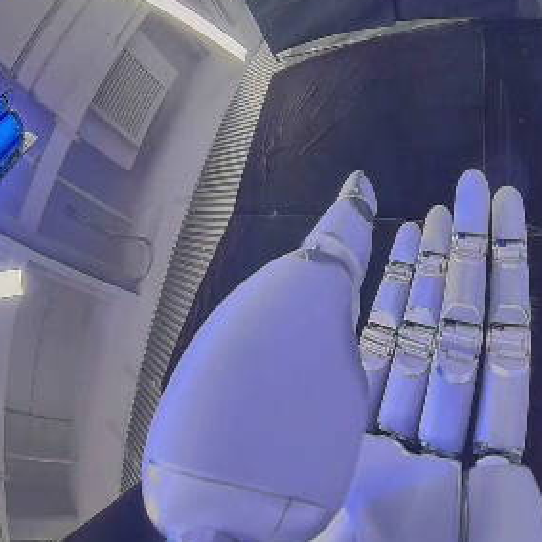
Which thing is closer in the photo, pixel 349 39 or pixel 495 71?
pixel 495 71

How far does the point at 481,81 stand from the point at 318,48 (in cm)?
87.9

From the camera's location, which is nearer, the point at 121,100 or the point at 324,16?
the point at 324,16

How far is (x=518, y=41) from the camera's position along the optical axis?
547mm

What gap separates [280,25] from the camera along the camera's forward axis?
1168mm

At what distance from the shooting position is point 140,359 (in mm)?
1514

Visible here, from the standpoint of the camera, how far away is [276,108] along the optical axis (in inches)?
50.68

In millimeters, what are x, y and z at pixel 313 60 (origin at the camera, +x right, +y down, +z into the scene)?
(190, -918, 1224)

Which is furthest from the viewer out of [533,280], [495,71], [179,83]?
[179,83]

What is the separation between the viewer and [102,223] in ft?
5.495

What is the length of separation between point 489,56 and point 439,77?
0.741ft

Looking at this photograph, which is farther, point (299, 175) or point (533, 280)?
point (299, 175)

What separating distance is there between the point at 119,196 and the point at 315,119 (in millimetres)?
1457

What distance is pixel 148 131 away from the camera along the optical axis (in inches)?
71.03

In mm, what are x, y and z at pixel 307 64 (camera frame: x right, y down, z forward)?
(162, -908, 1245)

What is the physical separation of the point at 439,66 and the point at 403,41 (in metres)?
0.254

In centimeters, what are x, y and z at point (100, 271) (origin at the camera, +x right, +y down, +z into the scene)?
(-122.0, -1.0, 167.0)

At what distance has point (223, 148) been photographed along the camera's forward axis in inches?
61.38

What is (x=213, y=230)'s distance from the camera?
134.3 centimetres

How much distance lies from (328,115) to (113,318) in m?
1.694

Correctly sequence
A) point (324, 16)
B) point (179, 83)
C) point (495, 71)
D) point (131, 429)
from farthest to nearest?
1. point (179, 83)
2. point (131, 429)
3. point (324, 16)
4. point (495, 71)

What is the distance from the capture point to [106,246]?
1.692 m

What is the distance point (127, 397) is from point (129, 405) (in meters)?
0.049
